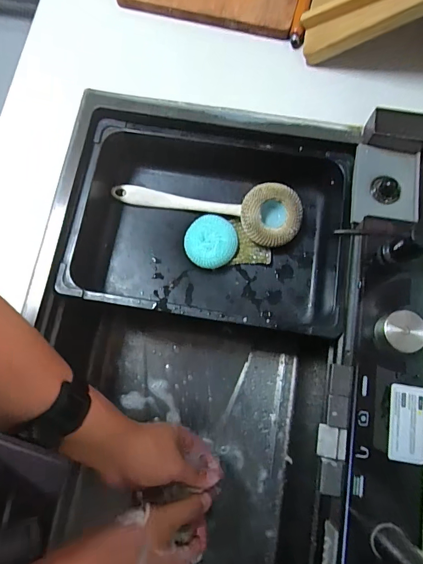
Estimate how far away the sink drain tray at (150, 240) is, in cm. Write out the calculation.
Edge pixels: (76, 205), (347, 246)
Actual span ≈ 37.6 cm
Span in the image = sqrt((347 - 76)^2 + (246 - 205)^2) = 274 px
Focal length ≈ 380 px
Distance = focal length * actual span / span in the image = 380 * 37.6 / 274 = 52.1 cm
